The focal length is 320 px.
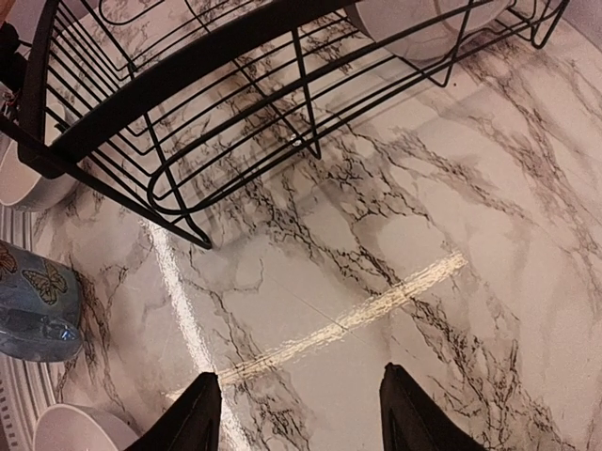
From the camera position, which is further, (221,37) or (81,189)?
(81,189)

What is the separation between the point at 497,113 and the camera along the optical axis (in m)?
0.229

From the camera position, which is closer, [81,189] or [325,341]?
[325,341]

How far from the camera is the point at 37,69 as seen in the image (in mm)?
136

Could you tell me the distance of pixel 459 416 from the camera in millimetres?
162

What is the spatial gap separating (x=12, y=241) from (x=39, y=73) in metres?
0.280

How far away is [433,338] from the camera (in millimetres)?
184

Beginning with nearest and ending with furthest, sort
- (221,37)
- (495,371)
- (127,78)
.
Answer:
(221,37), (495,371), (127,78)

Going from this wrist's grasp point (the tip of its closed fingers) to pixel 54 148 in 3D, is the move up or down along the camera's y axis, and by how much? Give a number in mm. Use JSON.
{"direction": "up", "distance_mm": 77}

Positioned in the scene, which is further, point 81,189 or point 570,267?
point 81,189

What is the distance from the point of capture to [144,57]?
13.87 inches

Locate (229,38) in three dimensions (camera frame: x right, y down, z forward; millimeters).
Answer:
(-21, -60, 93)

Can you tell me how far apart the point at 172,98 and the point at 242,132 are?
10.5 cm

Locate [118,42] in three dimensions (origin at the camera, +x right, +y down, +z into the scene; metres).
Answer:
(-0.266, -0.273, 0.388)

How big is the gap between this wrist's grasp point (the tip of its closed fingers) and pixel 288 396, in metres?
0.114

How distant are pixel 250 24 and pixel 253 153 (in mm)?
167

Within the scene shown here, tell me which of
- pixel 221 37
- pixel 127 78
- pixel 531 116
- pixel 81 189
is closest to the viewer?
pixel 221 37

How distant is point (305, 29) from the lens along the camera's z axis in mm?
306

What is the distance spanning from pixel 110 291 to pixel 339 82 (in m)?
0.267

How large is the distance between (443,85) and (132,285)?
31.4 centimetres

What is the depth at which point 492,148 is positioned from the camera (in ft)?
0.718

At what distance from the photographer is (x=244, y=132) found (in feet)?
0.883

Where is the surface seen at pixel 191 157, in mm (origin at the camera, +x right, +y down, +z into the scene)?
(-90, -58, 271)

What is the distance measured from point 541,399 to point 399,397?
17.3cm

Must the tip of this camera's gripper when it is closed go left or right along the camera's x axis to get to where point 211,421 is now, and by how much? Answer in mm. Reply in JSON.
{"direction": "left", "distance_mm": 27}

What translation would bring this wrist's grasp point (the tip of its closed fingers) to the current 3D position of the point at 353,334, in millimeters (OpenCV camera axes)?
(35, 19, 102)

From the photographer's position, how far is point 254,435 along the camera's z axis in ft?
0.602
